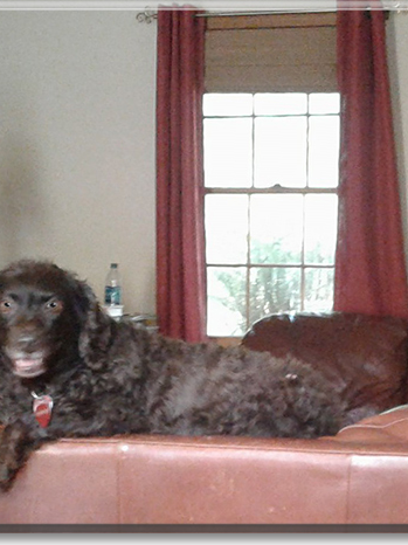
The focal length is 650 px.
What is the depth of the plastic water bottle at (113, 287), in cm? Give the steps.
Edge pixels: (113, 263), (112, 305)
True size ≈ 24.9 cm
Size in pixels = √((113 − 112)² + (305 − 263)²) = 42 px
Distance from the camera = focal length × true size ÷ size in pixels = 650 × 24.9 ÷ 42 = 385.4 cm
